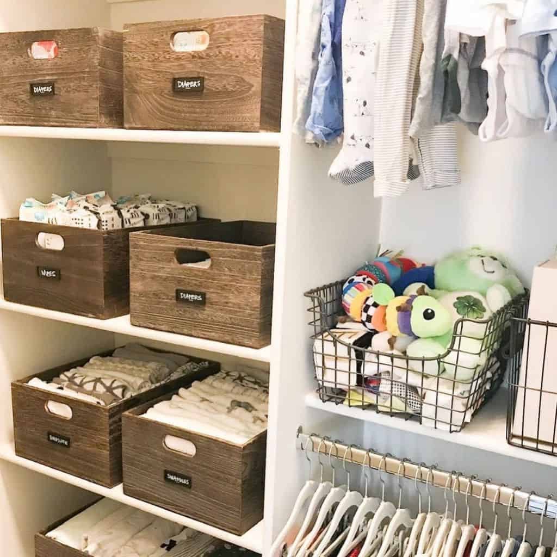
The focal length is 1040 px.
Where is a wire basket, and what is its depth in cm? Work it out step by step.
Location: (404, 374)
Opposite edges: (313, 354), (502, 376)
Apparent span = √((502 - 313)² + (376 - 354)²) = 190 px
Actual span ≈ 37.6 cm
Depth = focal length × actual span / apparent span = 1040 × 37.6 / 190 = 205.8 cm
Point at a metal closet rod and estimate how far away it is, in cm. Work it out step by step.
Location: (421, 471)
Opposite edges: (296, 440), (548, 505)
Apparent span = √((548 - 296)² + (505 - 440)²) = 260 px
Actual span ≈ 51.6 cm
Depth = focal length × actual span / apparent span = 1040 × 51.6 / 260 = 206.4 cm
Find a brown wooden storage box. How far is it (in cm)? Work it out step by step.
Location: (82, 427)
Opposite edges: (15, 438), (218, 369)
Apparent span = √((218 - 15)² + (438 - 369)²) = 214 px
Actual span ≈ 49.1 cm
Depth = focal length × actual span / apparent span = 1040 × 49.1 / 214 = 238.6 cm
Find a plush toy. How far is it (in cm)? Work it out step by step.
Location: (478, 276)
Opposite edges: (436, 265), (523, 287)
Apparent span = √((523 - 436)² + (287 - 265)²) = 90 px
Actual span ≈ 18.7 cm
Depth = focal length × actual span / apparent span = 1040 × 18.7 / 90 = 216.1 cm
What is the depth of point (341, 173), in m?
1.966
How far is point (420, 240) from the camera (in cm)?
234.4
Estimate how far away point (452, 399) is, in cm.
198.2
